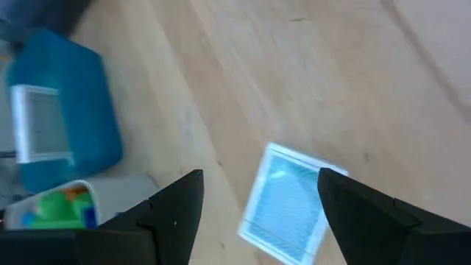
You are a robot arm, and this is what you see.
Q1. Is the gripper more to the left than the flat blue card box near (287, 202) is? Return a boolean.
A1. True

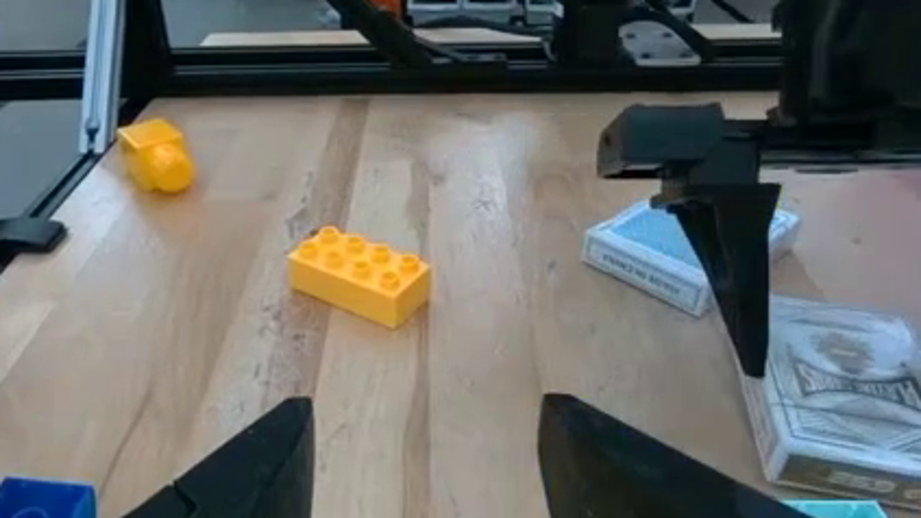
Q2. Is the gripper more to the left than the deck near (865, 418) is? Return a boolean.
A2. True

